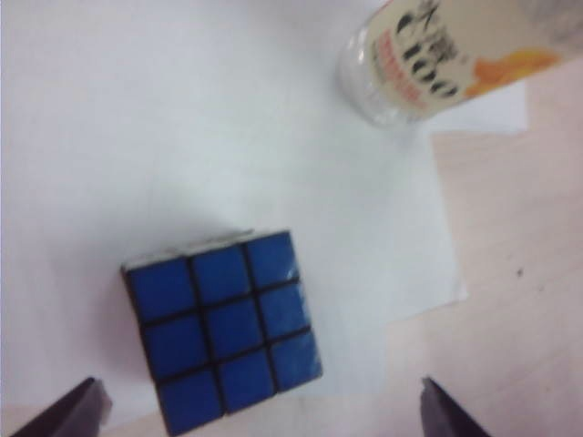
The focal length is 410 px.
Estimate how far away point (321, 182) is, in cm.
22.0
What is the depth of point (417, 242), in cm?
24.4
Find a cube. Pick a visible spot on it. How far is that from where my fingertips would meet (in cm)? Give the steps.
Where the fingertips would meet: at (258, 385), depth ≈ 9.5 cm
Cube: at (221, 309), depth ≈ 13.9 cm
Ahead = object depth - fingertip depth = 13.9 - 9.5 = 4.4 cm
Right of the fingertips ≈ -1.7 cm
Down from the fingertips ≈ -0.8 cm
Total distance = √(ahead² + right² + down²) = √(4.4² + (-1.7)² + (-0.8)²) = 4.8 cm
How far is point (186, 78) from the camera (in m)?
0.193
